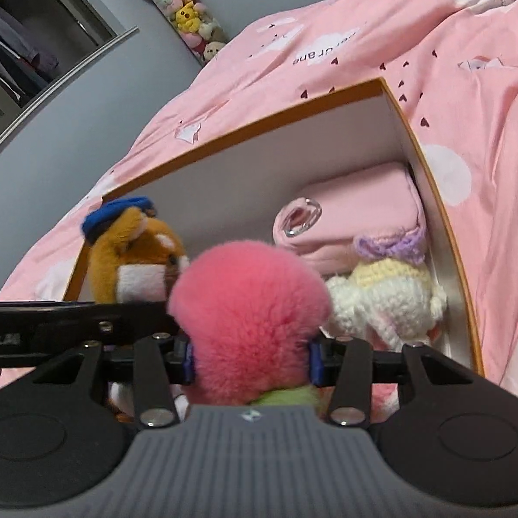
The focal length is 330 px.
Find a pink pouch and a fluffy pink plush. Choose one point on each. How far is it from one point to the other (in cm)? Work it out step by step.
Pink pouch: at (366, 215), depth ~ 22.3 cm
Fluffy pink plush: at (250, 305), depth ~ 10.6 cm
Difference in the image plane ~ 9.1 cm
Depth difference = 22.3 - 10.6 = 11.7 cm
Distance = sqrt(difference in the image plane**2 + depth difference**2) = sqrt(9.1**2 + 11.7**2) = 14.8 cm
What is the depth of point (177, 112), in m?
0.702
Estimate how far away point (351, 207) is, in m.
0.237
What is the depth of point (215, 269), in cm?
11.8
